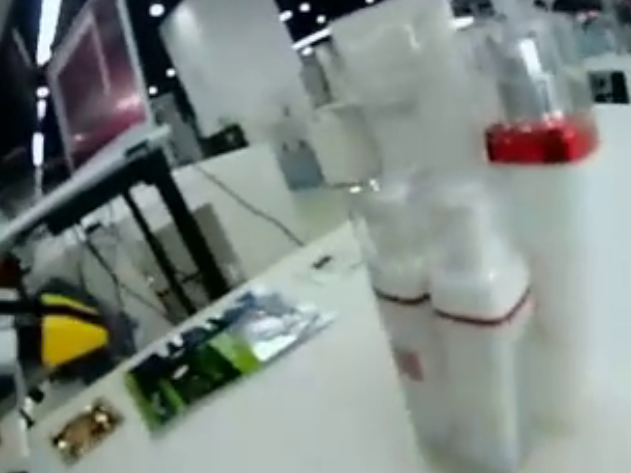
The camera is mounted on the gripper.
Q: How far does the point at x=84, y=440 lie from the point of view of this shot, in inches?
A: 10.8
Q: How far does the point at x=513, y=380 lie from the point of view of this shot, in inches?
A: 5.2
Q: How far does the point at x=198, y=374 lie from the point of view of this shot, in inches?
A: 12.1
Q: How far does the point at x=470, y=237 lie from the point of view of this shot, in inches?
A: 4.9
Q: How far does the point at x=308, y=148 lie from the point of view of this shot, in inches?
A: 150.7
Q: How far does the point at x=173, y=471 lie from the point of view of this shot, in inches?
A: 8.5
